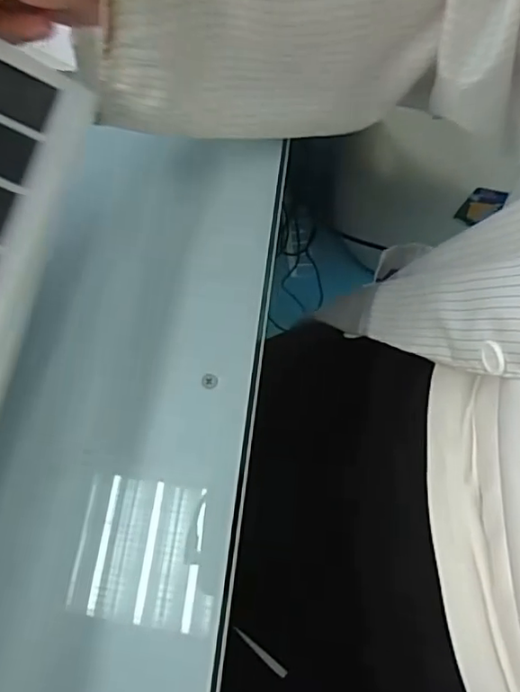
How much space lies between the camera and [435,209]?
832mm

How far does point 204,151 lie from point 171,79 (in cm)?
6.0

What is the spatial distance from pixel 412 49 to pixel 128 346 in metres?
0.235

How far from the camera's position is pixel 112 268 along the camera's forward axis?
319 mm

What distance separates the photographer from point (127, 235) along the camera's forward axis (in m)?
0.319

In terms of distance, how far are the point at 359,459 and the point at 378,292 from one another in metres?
0.145

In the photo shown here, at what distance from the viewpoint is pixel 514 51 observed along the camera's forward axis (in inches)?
11.87

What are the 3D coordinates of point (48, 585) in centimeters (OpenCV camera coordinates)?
(-10.6, 11.8, 27.9)

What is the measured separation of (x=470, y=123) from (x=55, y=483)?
0.316m

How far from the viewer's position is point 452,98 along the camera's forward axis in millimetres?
328

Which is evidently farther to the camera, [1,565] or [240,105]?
[240,105]

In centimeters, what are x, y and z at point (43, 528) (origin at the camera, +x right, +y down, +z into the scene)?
(-11.2, 9.3, 28.6)

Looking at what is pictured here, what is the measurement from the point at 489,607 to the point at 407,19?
30.8 cm

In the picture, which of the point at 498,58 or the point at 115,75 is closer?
the point at 115,75

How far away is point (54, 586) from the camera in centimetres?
28.1

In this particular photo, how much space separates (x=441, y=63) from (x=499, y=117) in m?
0.054

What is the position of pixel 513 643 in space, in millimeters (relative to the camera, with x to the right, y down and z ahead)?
(117, 139, 291)

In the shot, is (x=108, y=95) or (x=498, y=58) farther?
(x=498, y=58)

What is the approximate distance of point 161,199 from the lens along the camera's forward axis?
0.326 m

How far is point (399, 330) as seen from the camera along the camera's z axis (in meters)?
0.370

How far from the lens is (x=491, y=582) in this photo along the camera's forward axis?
31.0 cm
